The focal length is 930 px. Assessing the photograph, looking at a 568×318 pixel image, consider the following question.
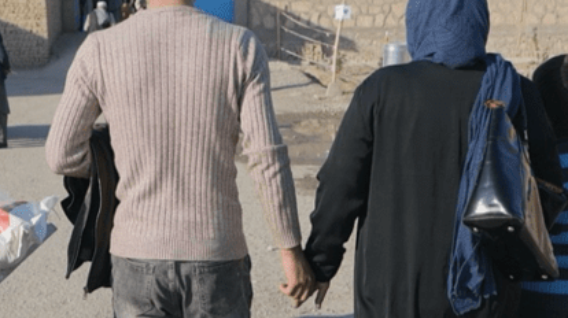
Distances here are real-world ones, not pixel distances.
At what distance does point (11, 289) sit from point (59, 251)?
35.9 inches

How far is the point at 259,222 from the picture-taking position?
7365 millimetres

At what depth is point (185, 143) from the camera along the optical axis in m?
2.73

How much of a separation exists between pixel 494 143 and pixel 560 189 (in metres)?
0.43

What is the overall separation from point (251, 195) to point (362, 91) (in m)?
5.71

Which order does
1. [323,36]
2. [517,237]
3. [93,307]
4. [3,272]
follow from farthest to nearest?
[323,36]
[93,307]
[3,272]
[517,237]

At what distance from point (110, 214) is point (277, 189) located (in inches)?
21.9

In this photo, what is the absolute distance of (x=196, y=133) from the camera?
2.73 m

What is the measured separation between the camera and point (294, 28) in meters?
25.2

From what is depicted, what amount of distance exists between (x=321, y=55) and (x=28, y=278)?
60.2ft

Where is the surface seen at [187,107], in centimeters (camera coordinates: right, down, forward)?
(-28, -15, 271)

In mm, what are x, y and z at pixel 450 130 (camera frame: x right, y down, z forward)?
(454, -76, 2581)

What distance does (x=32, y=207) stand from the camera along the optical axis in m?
3.32

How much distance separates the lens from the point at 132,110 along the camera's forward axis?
8.96 feet

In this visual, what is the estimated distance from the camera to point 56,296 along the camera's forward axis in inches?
219

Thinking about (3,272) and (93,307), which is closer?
(3,272)

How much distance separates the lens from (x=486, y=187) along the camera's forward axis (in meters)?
2.39

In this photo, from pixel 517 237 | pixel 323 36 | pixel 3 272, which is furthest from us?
pixel 323 36

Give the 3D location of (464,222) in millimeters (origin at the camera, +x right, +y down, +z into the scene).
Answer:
(470, 167, 2452)

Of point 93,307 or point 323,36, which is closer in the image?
point 93,307

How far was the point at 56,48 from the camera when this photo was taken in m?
22.5

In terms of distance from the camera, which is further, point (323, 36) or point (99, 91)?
point (323, 36)

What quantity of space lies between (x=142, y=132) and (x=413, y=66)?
0.80 metres
